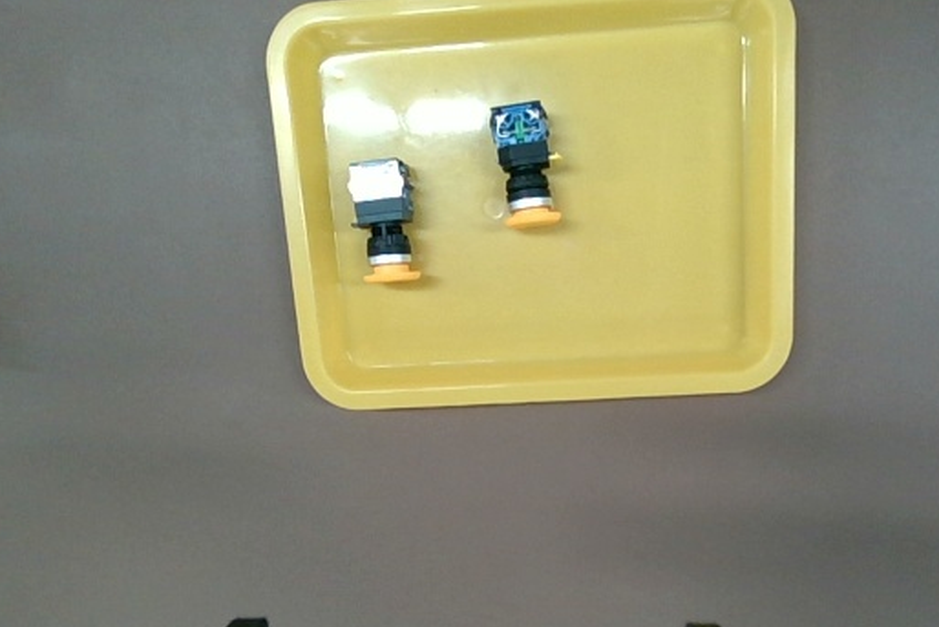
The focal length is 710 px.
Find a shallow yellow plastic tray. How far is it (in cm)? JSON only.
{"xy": [658, 295], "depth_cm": 49.8}
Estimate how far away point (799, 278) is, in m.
0.488
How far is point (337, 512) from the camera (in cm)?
54.4
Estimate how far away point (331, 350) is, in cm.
50.5
